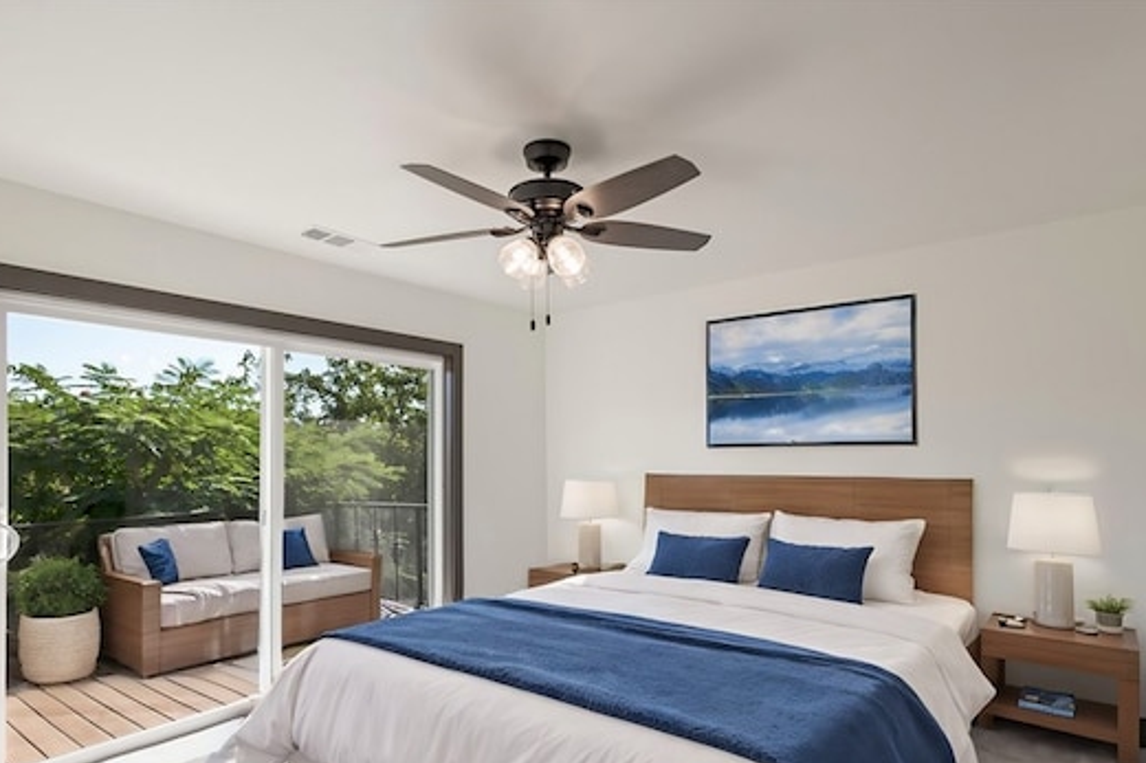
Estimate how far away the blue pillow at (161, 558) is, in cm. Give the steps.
Endpoints: (152, 540), (169, 585)
Physical size ≈ 24.0 cm
Apparent size = √((169 − 152)² + (585 − 540)²) = 48 px
Focal length ≈ 680 px
Distance from the camera = focal length × physical size ÷ apparent size = 680 × 24.0 ÷ 48 = 340.0 cm
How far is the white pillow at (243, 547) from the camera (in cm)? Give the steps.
Endpoints: (242, 520), (249, 572)
Physical size ≈ 28.4 cm
Apparent size = √((249 − 242)² + (572 − 520)²) = 52 px
Distance from the camera = focal length × physical size ÷ apparent size = 680 × 28.4 ÷ 52 = 371.4 cm
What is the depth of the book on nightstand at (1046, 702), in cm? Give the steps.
Endpoints: (1017, 697), (1076, 707)
Physical size ≈ 27.1 cm
Apparent size = √((1076 − 1017)² + (707 − 697)²) = 60 px
Distance from the camera = focal length × physical size ÷ apparent size = 680 × 27.1 ÷ 60 = 307.1 cm
